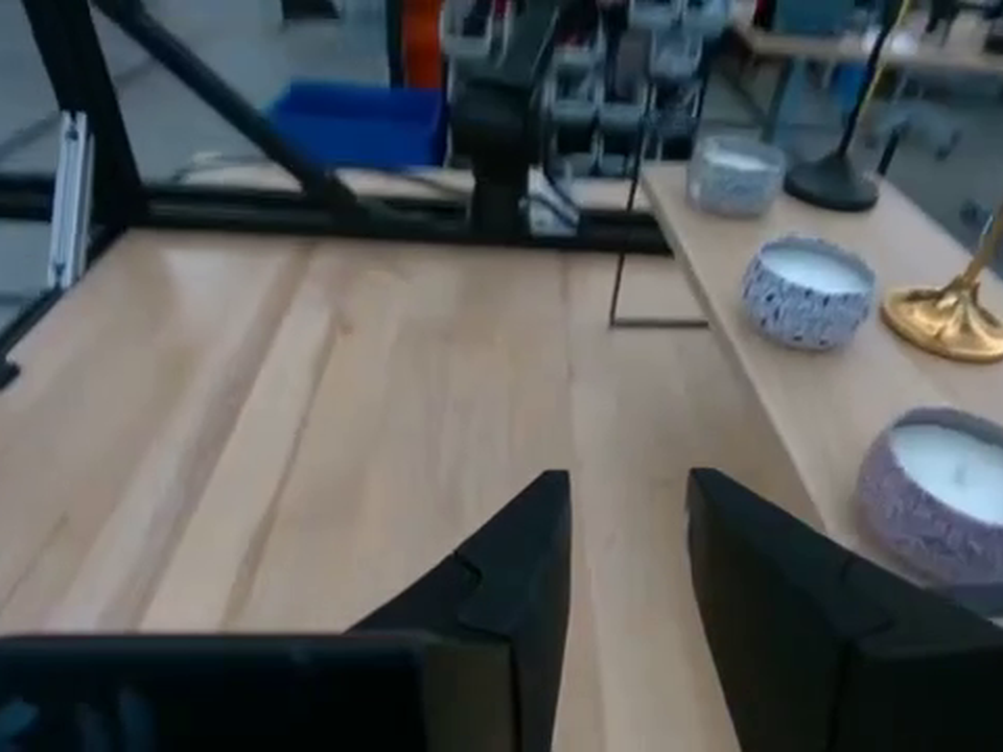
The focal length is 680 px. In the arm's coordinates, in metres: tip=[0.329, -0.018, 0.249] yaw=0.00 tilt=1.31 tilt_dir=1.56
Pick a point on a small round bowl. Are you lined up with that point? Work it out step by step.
Small round bowl: at (805, 278)
Going straight down, the gripper lands: below the picture
Error right in the picture ~ 0.109 m
Error up in the picture ~ 0.213 m
Picture right, in the arm's axes = (cos(yaw), sin(yaw)) = (cos(0.00), sin(0.00)) = (1.000, 0.000)
Picture up, in the arm's axes = (-sin(yaw), cos(yaw)) = (0.000, 1.000)
Move = error right * picture right + error up * picture up = 0.109 * (1.000, 0.000) + 0.213 * (0.000, 1.000) = (0.109, 0.213) m
Goal = tip + move = (0.329, -0.018) + (0.109, 0.213) = (0.438, 0.195) m
Length of the move = sqrt(0.109**2 + 0.213**2) = 0.239 m
Lined up (within 0.02 m)? 0.239 >= 0.02, so no
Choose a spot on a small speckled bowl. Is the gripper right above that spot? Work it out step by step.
Small speckled bowl: at (960, 546)
Going straight down, the gripper lands: below the picture
Error right in the picture ~ 0.118 m
Error up in the picture ~ 0.062 m
Picture right, in the arm's axes = (cos(yaw), sin(yaw)) = (cos(0.00), sin(0.00)) = (1.000, 0.000)
Picture up, in the arm's axes = (-sin(yaw), cos(yaw)) = (0.000, 1.000)
Move = error right * picture right + error up * picture up = 0.118 * (1.000, 0.000) + 0.062 * (0.000, 1.000) = (0.118, 0.062) m
Goal = tip + move = (0.329, -0.018) + (0.118, 0.062) = (0.447, 0.044) m
Length of the move = sqrt(0.118**2 + 0.062**2) = 0.133 m
Lined up (within 0.02 m)? 0.133 >= 0.02, so no
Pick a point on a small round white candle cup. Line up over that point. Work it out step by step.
Small round white candle cup: at (964, 498)
Going straight down, the gripper lands: below the picture
Error right in the picture ~ 0.122 m
Error up in the picture ~ 0.074 m
Picture right, in the arm's axes = (cos(yaw), sin(yaw)) = (cos(0.00), sin(0.00)) = (1.000, 0.000)
Picture up, in the arm's axes = (-sin(yaw), cos(yaw)) = (0.000, 1.000)
Move = error right * picture right + error up * picture up = 0.122 * (1.000, 0.000) + 0.074 * (0.000, 1.000) = (0.122, 0.074) m
Goal = tip + move = (0.329, -0.018) + (0.122, 0.074) = (0.451, 0.056) m
Length of the move = sqrt(0.122**2 + 0.074**2) = 0.143 m
Already lined up (within 0.02 m)? 0.143 >= 0.02, so no
